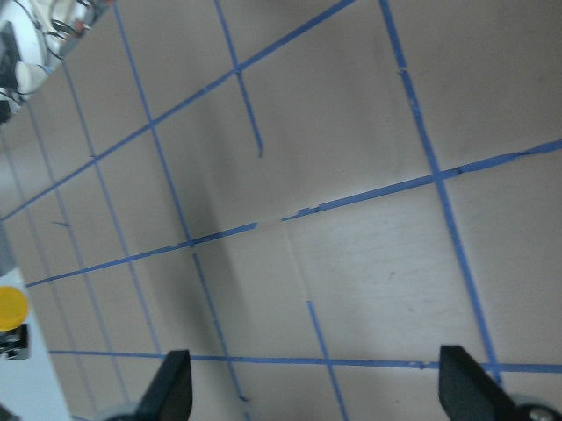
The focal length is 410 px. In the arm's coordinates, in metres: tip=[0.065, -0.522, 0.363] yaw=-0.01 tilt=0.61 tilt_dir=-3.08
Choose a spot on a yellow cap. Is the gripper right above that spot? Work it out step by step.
Yellow cap: pixel (12, 320)
Spot straight below the gripper: (481, 216)
Gap right in the image ≈ -0.355 m
Gap up in the image ≈ -0.078 m
Image right, in the arm's axes = (cos(yaw), sin(yaw)) = (cos(-0.01), sin(-0.01)) = (1.000, -0.010)
Image up, in the arm's axes = (-sin(yaw), cos(yaw)) = (0.010, 1.000)
Move = gap right × image right + gap up × image up = -0.355 × (1.000, -0.010) + (-0.078) × (0.010, 1.000) = (-0.356, -0.074) m
Target = tip + move = (0.065, -0.522) + (-0.356, -0.074) = (-0.291, -0.596) m
Distance to move = √((-0.356)² + (-0.074)²) = 0.364 m
Lined up (within 0.02 m)? 0.364 ≥ 0.02, so no
